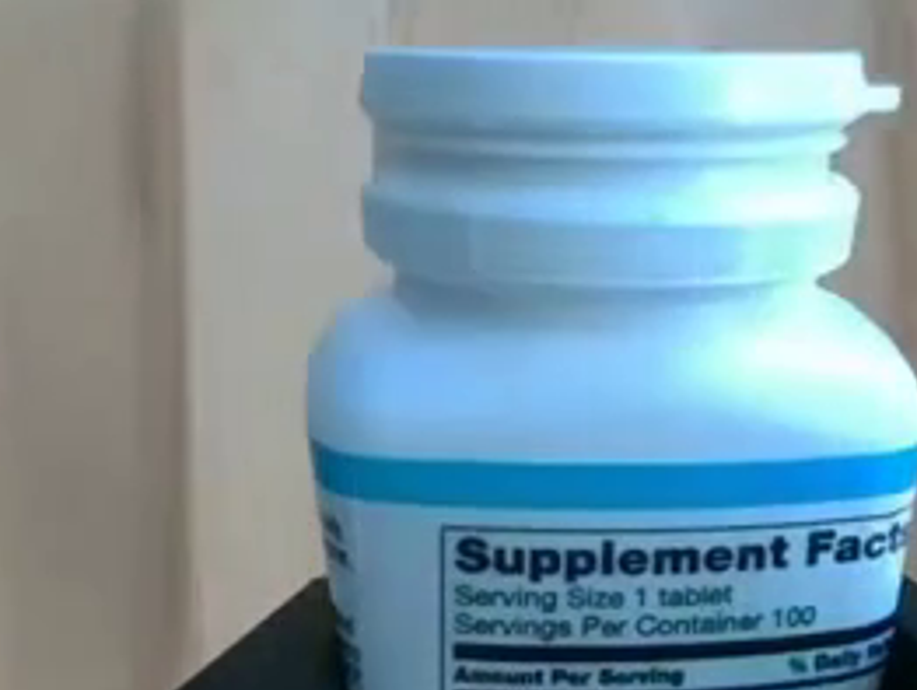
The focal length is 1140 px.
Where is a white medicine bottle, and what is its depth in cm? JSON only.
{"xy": [621, 418], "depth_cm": 8.0}
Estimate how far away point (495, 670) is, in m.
0.084
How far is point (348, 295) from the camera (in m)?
0.203
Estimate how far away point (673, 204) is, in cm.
7.9
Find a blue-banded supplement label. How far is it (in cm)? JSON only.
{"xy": [621, 618], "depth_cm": 8.3}
